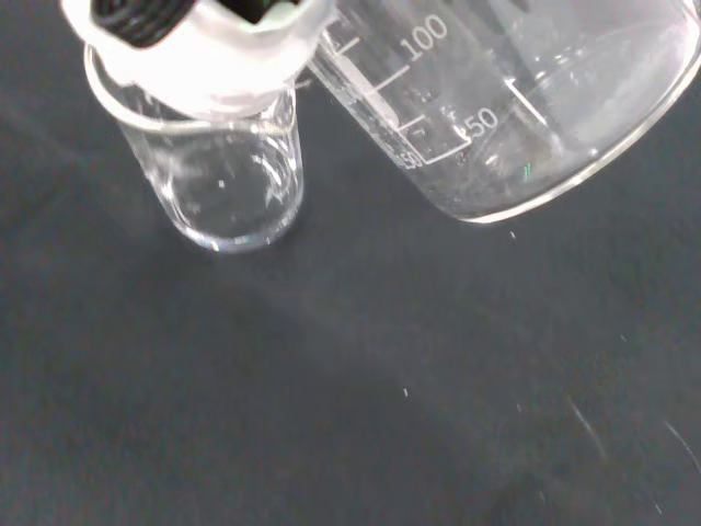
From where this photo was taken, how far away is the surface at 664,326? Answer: About 281 millimetres
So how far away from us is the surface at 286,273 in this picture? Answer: About 287 millimetres
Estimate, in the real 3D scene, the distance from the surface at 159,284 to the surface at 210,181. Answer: About 52 millimetres
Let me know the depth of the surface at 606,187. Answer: About 308 millimetres
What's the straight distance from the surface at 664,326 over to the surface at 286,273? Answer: About 160 millimetres
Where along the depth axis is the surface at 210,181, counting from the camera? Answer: About 264 millimetres
